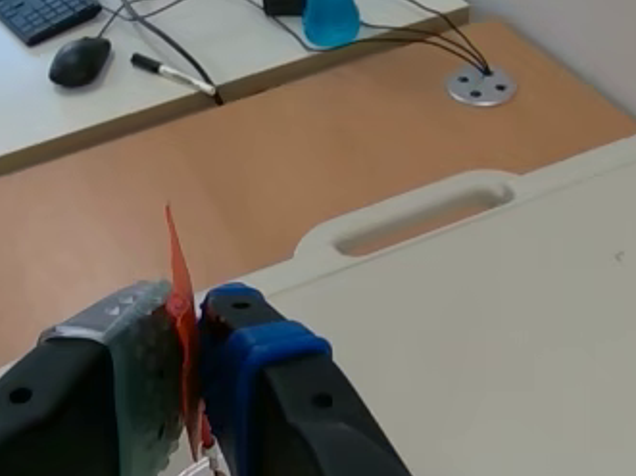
In this photo, of point column 379, row 473 and point column 70, row 235, the one closer to the camera is point column 379, row 473.
In this photo, of point column 538, row 250 and point column 41, row 252, the one closer to the camera is point column 538, row 250.
In this photo, of point column 373, row 465 and point column 191, row 388, the one closer to the camera is point column 373, row 465.
Straight-line distance, point column 600, row 125 to point column 379, row 473: 79.8 centimeters.
From the viewpoint of this photo, point column 600, row 125 is 80.7 centimeters away.
Going straight from point column 70, row 235 to point column 191, row 388 covers 64.4 centimeters.
